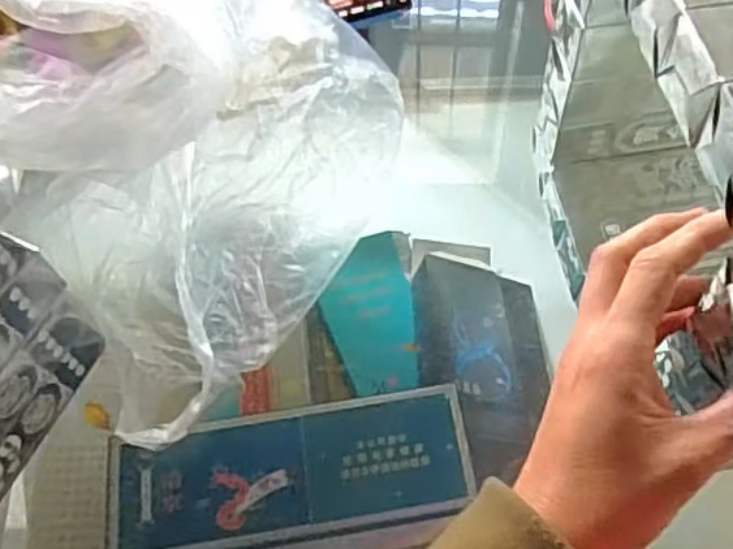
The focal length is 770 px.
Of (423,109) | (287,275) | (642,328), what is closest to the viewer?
(642,328)

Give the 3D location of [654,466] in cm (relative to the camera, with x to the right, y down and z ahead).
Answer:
(10.7, 7.0, 28.4)

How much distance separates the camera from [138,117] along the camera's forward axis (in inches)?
21.13

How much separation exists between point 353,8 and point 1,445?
0.419m

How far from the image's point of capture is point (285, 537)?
0.597 m

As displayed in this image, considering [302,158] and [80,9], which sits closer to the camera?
[80,9]

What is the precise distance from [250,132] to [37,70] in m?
0.152

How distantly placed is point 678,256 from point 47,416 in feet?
1.285

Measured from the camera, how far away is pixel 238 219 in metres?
0.571

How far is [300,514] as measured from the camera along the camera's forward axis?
0.600m

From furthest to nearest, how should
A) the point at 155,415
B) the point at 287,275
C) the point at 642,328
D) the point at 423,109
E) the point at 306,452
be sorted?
the point at 423,109
the point at 306,452
the point at 287,275
the point at 155,415
the point at 642,328

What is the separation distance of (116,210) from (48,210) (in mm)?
49

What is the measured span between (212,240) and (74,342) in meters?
0.116

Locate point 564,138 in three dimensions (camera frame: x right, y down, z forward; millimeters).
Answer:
(135, -93, 512)

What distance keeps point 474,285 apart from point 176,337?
12.36 inches

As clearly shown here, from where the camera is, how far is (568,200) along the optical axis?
55.4 cm

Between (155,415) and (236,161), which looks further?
(236,161)

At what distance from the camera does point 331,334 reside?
0.734 metres

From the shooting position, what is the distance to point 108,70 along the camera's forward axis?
1.745 feet

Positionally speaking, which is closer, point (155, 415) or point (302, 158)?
point (155, 415)

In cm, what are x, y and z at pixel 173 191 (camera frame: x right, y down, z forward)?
(-13.5, -6.0, 55.7)

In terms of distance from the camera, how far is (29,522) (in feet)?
2.235

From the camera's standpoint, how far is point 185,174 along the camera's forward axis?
0.563 m
